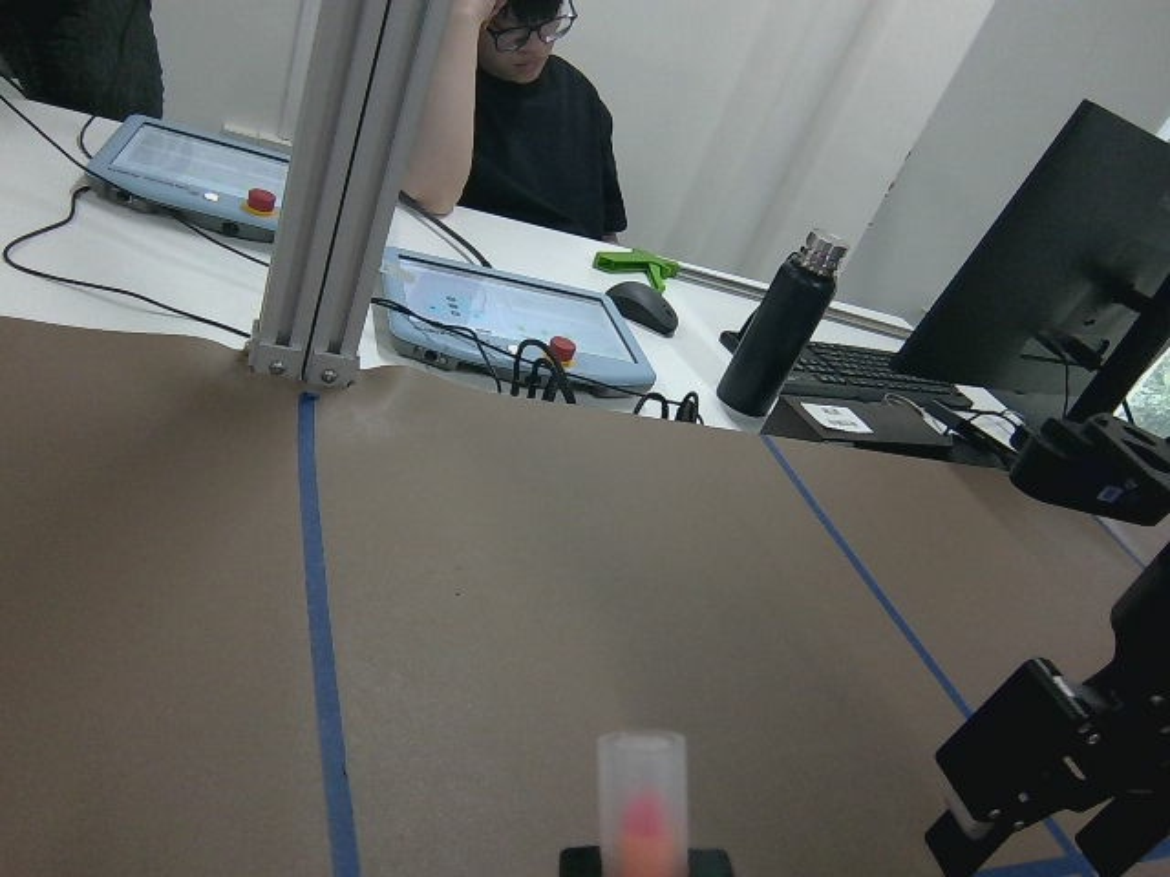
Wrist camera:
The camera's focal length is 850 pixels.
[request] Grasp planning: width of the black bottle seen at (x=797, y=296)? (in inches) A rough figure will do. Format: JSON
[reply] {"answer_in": 3}
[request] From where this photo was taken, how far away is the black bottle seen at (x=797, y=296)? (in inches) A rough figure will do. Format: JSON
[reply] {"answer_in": 38}
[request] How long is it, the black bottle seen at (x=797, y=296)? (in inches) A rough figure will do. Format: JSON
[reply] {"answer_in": 9}
